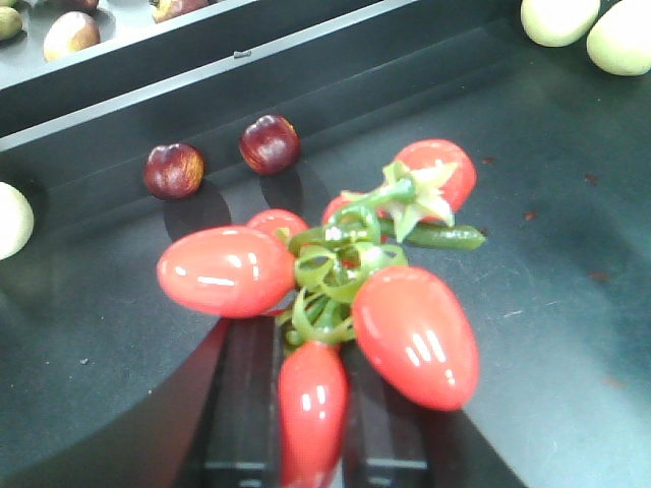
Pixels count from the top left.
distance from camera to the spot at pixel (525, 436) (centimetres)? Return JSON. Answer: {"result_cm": 36.0}
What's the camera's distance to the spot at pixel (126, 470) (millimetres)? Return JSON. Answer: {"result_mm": 63}
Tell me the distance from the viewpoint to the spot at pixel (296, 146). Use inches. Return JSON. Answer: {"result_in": 21.2}
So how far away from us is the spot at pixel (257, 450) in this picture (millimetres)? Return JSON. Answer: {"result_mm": 79}
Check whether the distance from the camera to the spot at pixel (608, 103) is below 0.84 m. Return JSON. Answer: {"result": true}
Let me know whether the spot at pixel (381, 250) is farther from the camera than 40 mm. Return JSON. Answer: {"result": true}
